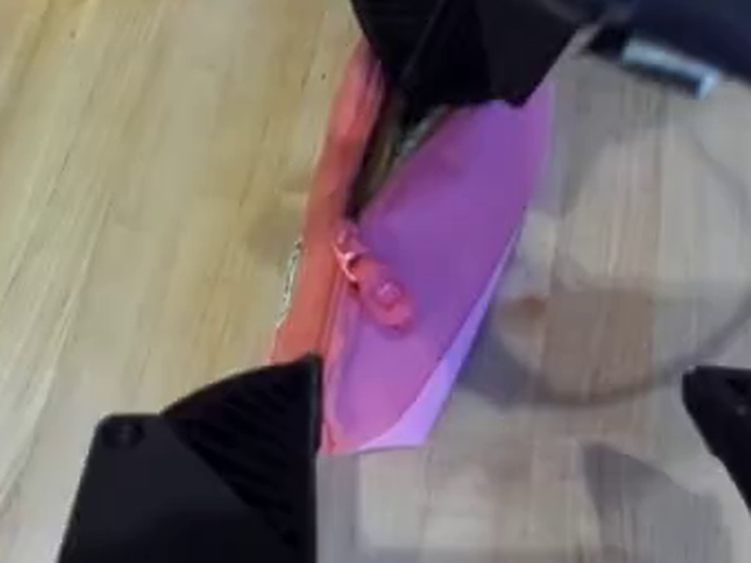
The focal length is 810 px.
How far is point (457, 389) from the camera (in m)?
0.361
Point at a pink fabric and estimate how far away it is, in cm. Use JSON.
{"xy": [439, 229], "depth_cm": 31.5}
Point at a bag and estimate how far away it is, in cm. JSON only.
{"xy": [399, 269], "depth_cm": 30.5}
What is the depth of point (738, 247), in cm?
36.4
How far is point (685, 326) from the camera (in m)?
0.355
